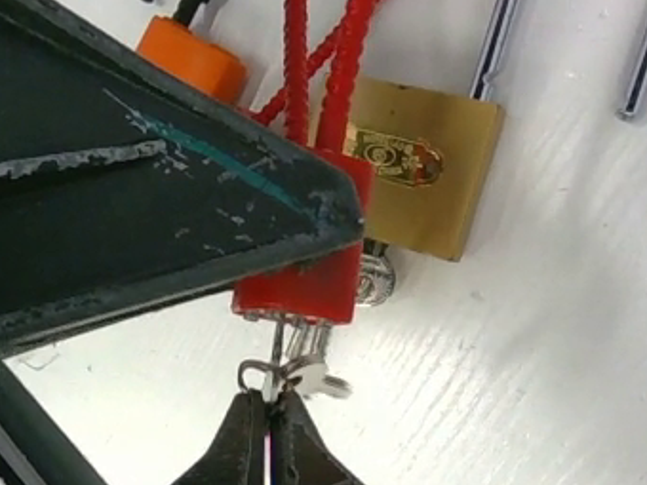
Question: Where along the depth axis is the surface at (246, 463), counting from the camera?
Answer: 9.9 centimeters

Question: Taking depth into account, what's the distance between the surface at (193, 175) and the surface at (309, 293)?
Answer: 3.1 centimeters

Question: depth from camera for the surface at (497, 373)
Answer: 21.4 centimeters

